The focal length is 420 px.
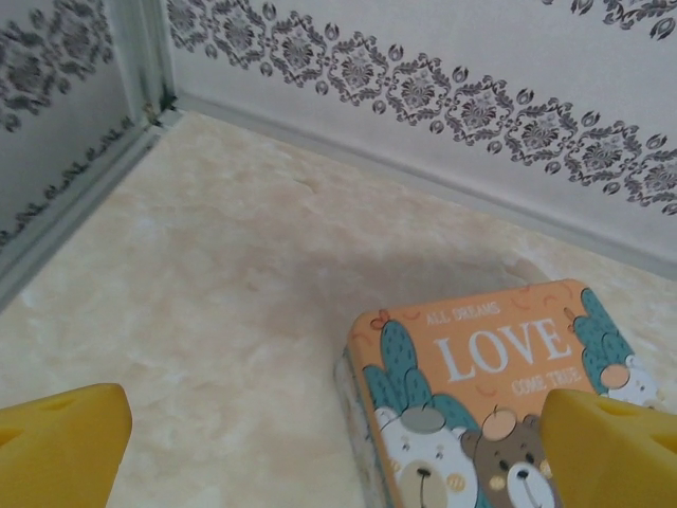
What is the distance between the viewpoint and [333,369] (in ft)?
0.967

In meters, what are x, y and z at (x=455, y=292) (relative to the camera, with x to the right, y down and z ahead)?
(0.104, 0.030, 0.350)

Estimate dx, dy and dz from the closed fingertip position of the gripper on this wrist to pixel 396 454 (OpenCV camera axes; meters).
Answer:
(0.030, 0.061, 0.105)

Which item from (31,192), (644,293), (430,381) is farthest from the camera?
(644,293)

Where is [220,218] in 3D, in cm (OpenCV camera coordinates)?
(-9.5, -3.3, 35.5)

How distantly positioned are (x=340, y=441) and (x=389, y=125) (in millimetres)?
301

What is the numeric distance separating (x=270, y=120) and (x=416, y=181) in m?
0.171

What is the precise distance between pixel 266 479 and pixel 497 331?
16.5 cm

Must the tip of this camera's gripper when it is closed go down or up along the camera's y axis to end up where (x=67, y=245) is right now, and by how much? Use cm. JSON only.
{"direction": "up", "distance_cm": 4.4}

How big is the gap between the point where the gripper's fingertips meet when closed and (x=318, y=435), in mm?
192

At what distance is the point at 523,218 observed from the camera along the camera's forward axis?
0.420m

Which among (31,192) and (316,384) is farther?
(31,192)

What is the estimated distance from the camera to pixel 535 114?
36.9 cm

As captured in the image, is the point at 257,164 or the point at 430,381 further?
the point at 257,164

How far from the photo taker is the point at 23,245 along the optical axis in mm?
331

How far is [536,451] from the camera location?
211mm

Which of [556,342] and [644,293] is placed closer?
[556,342]

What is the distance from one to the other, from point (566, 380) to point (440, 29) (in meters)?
0.283

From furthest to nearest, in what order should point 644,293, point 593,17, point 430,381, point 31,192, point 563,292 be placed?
point 644,293, point 31,192, point 593,17, point 563,292, point 430,381

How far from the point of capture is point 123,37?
0.393 meters

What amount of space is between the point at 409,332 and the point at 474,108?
24.7cm

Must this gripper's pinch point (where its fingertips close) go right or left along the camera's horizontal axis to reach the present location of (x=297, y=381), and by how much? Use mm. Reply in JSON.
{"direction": "left", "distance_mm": 24}

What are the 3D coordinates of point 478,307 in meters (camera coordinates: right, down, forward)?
(0.091, 0.031, 0.256)

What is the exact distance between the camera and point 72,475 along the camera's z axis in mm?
76

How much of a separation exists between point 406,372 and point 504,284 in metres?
0.182

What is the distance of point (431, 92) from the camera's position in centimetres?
38.4

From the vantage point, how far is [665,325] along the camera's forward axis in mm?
367
